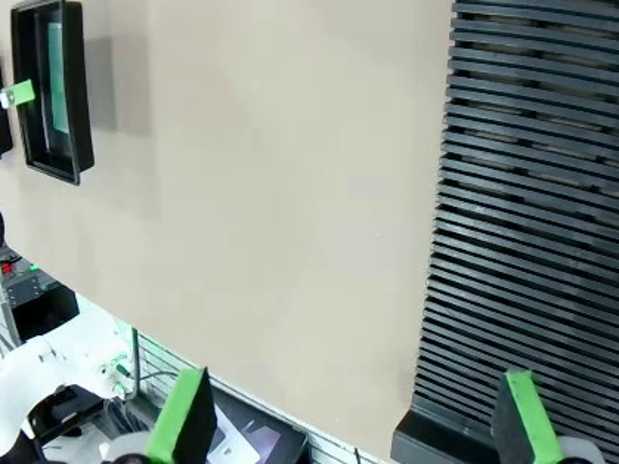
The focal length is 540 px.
The surface at (470, 358) is more remote from the camera than the surface at (458, 6) by 6.2 cm.
The nearer to the camera, of the surface at (550, 95) and the surface at (433, 90), is the surface at (550, 95).
distance from the surface at (609, 42) to the surface at (458, 6) is roughly 8.4 cm
Straight-line distance, the surface at (56, 353) to the surface at (491, 142): 91.3 cm.
The camera is separated from the surface at (609, 42) by 21.5 cm.
